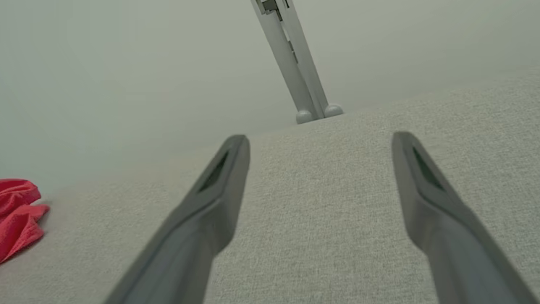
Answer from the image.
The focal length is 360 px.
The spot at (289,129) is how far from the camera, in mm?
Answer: 482 mm
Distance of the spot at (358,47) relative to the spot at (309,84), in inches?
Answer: 5.3 in
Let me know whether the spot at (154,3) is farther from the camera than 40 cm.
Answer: yes
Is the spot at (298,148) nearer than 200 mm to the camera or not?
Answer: no
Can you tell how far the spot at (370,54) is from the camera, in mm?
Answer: 677 mm
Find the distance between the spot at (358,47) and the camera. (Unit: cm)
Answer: 67.4 cm
